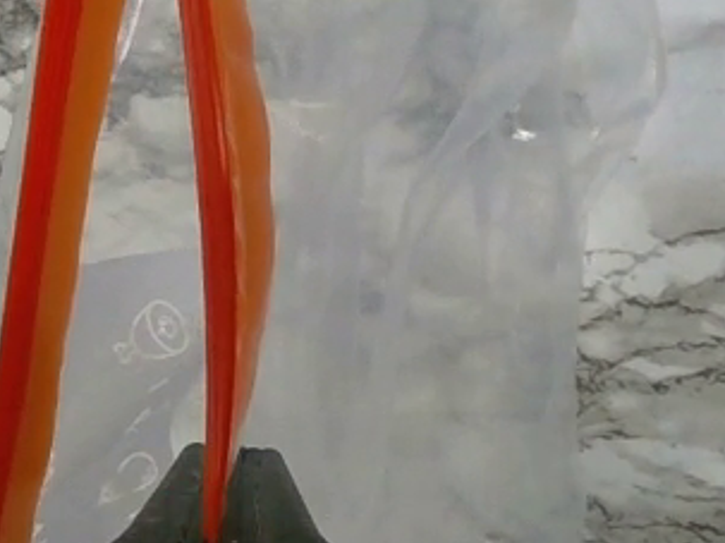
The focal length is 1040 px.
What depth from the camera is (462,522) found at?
0.349 metres

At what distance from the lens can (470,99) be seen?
361 mm

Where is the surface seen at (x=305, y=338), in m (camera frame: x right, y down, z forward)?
(-0.022, 0.025, 0.378)

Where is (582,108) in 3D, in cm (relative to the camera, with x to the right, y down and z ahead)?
(7.1, -5.3, 35.0)

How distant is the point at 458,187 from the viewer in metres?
0.359

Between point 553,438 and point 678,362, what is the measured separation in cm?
4.6

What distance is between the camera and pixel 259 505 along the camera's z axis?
114 millimetres

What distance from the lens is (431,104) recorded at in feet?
1.201

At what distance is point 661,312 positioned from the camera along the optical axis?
1.102ft

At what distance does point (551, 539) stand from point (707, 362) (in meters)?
0.075

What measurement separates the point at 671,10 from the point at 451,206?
9.3cm

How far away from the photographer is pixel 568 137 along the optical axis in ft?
1.150

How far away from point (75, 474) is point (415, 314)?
144 millimetres

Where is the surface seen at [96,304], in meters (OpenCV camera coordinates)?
(-0.106, 0.013, 0.404)

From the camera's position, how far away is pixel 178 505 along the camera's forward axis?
0.114m

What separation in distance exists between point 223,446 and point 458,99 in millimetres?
248

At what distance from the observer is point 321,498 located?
36.7 centimetres
